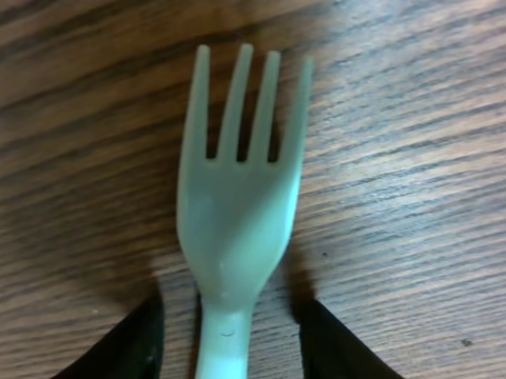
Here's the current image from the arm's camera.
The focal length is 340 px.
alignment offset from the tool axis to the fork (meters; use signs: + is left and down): [-0.001, -0.041]
